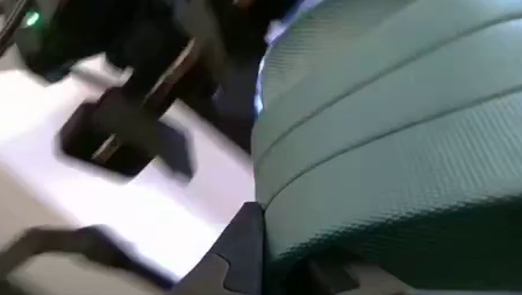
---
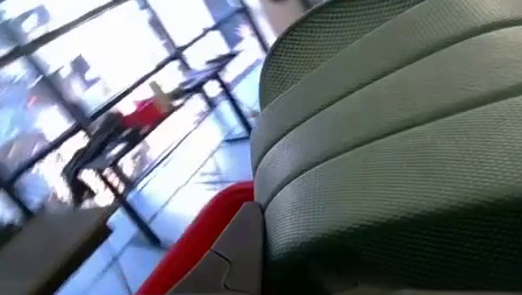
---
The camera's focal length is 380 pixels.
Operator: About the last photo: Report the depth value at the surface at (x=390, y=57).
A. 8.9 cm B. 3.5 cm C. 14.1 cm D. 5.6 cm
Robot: A.
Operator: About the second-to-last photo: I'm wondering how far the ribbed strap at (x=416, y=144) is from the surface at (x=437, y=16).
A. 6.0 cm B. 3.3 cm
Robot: B.
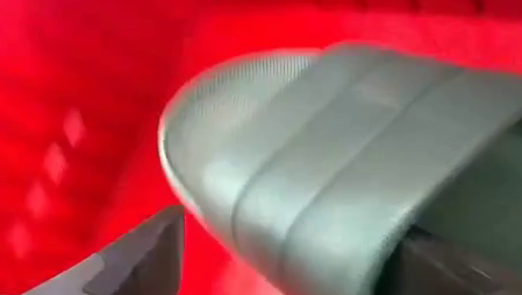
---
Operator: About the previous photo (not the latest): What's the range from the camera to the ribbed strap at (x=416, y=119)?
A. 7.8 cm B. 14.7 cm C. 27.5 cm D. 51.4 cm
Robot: A.
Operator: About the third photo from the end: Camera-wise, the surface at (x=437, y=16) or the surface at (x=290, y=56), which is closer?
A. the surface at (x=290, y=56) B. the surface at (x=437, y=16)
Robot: B.
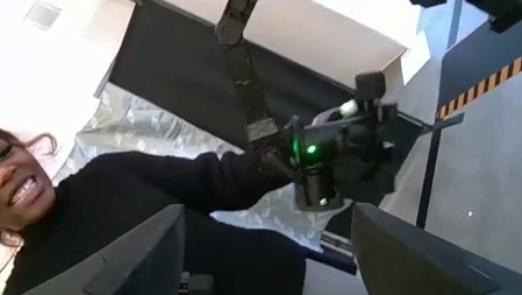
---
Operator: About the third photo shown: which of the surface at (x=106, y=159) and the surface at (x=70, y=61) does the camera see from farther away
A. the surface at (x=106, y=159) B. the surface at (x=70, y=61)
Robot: A.
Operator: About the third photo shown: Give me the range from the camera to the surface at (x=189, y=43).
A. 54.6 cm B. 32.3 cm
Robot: B.
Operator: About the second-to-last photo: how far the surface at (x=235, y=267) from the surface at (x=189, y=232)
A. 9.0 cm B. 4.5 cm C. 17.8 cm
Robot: B.
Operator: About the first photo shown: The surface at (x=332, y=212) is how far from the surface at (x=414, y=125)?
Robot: 2.5 cm.
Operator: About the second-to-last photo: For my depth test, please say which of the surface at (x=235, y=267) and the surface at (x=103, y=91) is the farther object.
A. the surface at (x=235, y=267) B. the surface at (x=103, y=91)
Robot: B.
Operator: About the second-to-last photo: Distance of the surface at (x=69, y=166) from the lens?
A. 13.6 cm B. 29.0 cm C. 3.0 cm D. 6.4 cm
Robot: B.
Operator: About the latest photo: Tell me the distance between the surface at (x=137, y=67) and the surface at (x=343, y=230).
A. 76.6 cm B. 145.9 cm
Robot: B.
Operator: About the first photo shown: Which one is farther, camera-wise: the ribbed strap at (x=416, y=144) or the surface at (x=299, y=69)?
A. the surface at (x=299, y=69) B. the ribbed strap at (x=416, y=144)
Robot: A.
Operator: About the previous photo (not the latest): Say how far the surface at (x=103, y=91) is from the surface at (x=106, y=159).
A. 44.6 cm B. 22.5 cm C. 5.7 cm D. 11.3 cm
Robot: C.
